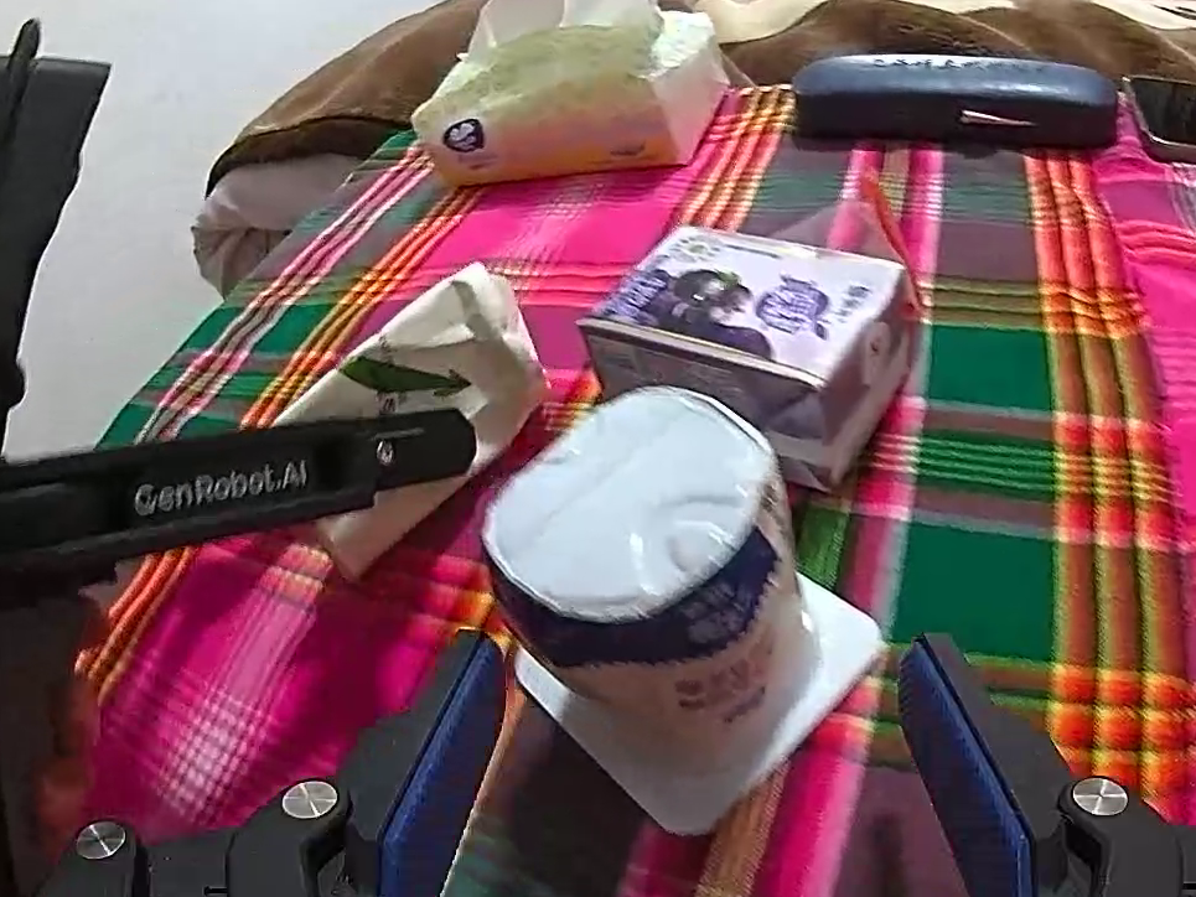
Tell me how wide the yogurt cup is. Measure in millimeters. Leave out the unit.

49

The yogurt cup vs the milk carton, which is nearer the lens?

yogurt cup

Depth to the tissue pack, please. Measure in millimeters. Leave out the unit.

309

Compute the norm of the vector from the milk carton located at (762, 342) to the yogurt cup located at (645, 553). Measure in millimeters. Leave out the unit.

77

